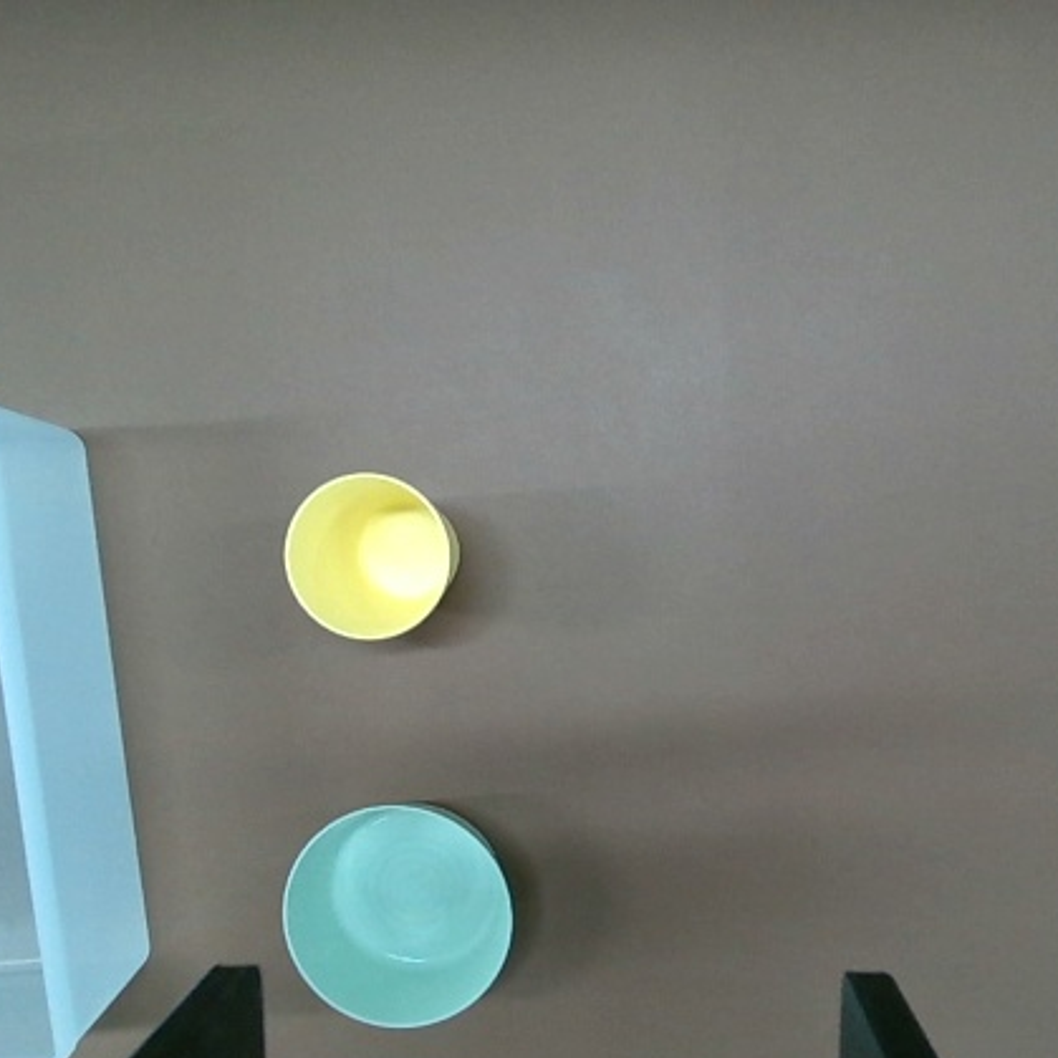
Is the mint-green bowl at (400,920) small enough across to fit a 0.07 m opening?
No
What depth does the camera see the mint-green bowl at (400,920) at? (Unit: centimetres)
55.8
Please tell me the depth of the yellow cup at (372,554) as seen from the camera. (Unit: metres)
0.533
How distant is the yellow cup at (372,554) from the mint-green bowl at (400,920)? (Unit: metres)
0.209
